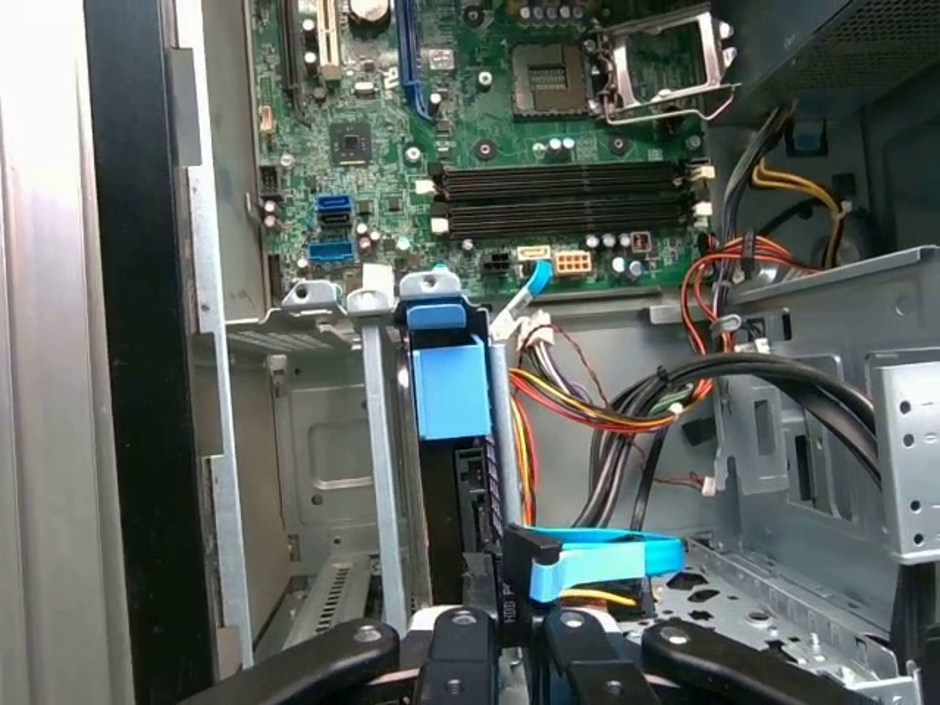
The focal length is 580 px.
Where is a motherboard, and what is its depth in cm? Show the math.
Pixel: (432, 131)
Opposite edges: (259, 149), (702, 149)
Size in pixels = 702 - 259 = 443 px
Real size ~ 24.4 cm
Distance from the camera = focal length * real size / size in pixels = 580 * 24.4 / 443 = 31.9 cm
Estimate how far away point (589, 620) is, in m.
0.116
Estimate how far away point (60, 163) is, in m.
0.310
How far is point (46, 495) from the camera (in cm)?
30.4
